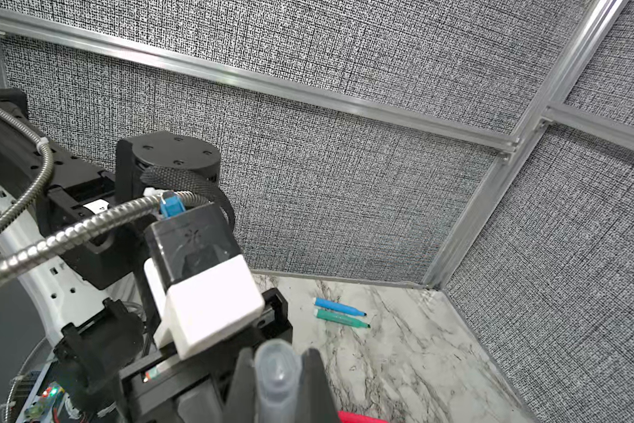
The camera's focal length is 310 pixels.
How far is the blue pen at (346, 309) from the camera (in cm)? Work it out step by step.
True span ≈ 11.9 cm
Edge pixels: (313, 300), (365, 315)
Apparent span = √((365 - 313)² + (315 - 300)²) = 54 px
Depth = focal length × true span / apparent span = 310 × 11.9 / 54 = 68.3 cm
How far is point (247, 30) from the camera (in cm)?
54.2
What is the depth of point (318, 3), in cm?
53.6
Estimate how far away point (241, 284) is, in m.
0.115
